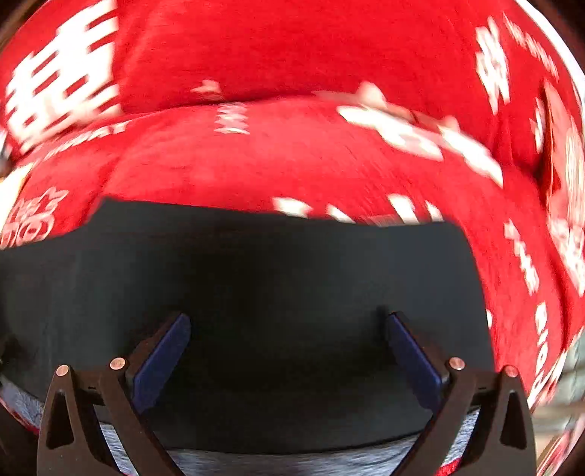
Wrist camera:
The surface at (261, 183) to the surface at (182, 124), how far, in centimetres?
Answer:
It comes to 20.0 cm.
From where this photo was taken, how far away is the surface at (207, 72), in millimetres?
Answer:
Roughly 248 mm from the viewpoint.
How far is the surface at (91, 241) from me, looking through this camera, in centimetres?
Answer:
12.9 cm from the camera.
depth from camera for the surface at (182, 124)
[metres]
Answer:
It's about 0.290 m away.
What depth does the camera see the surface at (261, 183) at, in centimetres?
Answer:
I'd estimate 21.2 cm.
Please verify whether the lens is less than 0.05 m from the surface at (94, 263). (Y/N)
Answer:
N
